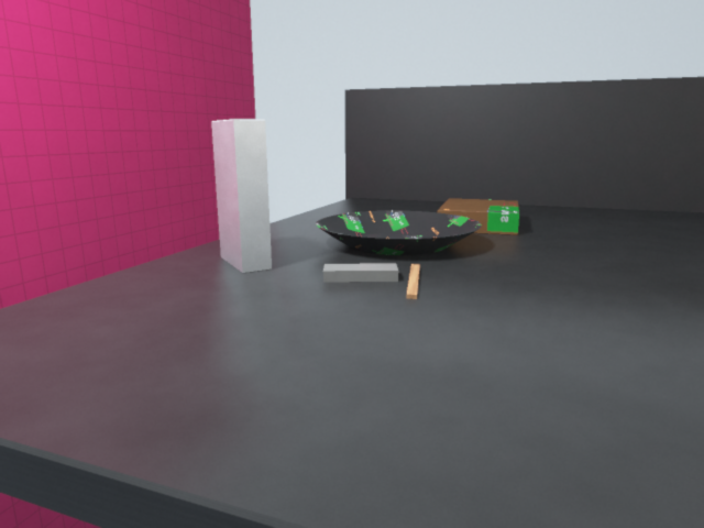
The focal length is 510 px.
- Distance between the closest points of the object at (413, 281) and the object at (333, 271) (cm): 1.0
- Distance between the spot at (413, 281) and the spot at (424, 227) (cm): 23.5
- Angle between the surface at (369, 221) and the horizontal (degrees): 34
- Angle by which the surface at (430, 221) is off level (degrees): 35
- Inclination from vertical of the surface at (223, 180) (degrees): 0
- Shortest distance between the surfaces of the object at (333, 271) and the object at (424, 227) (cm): 4.2
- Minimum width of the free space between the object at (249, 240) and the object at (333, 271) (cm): 5.6
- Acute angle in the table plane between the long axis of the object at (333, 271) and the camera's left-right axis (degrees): 0
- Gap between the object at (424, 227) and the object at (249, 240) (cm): 7.6
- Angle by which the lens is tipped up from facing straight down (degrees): 76
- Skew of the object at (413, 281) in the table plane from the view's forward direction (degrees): 9
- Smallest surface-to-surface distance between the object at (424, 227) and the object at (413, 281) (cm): 2.7
